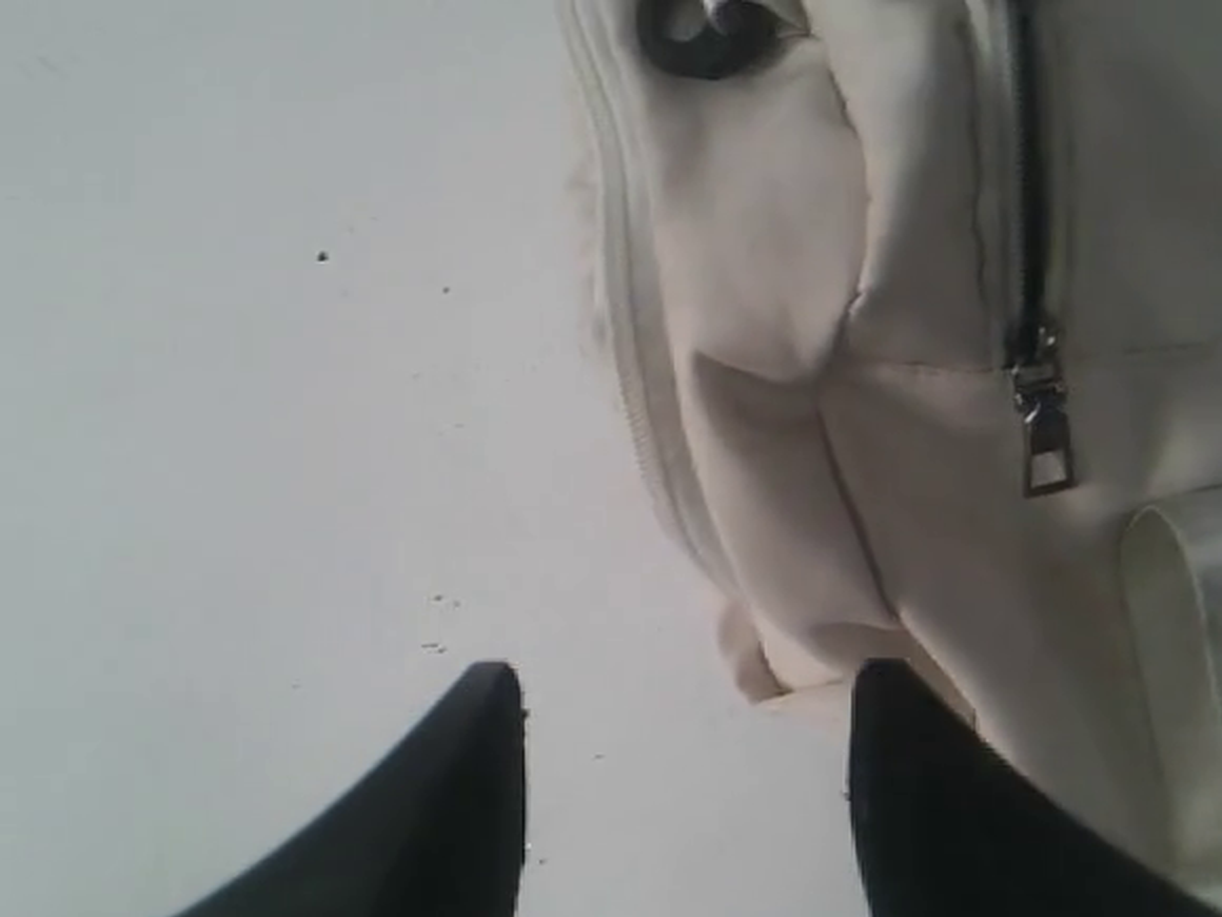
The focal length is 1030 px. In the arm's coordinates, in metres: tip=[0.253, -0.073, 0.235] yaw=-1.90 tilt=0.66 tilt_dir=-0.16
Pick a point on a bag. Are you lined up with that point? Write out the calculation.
Bag: pixel (850, 296)
Spot straight below the gripper: (769, 754)
Error right in the image: about 0.026 m
Error up in the image: about 0.099 m
Image right, in the arm's axes = (cos(yaw), sin(yaw)) = (cos(-1.90), sin(-1.90)) = (-0.323, -0.946)
Image up, in the arm's axes = (-sin(yaw), cos(yaw)) = (0.946, -0.323)
Move = error right * image right + error up * image up = 0.026 * (-0.323, -0.946) + 0.099 * (0.946, -0.323) = (0.085, -0.057) m
Target = tip + move = (0.253, -0.073) + (0.085, -0.057) = (0.338, -0.130) m
Distance to move = sqrt(0.085^2 + (-0.057)^2) = 0.102 m
Lined up (within 0.02 m)? 0.102 >= 0.02, so no
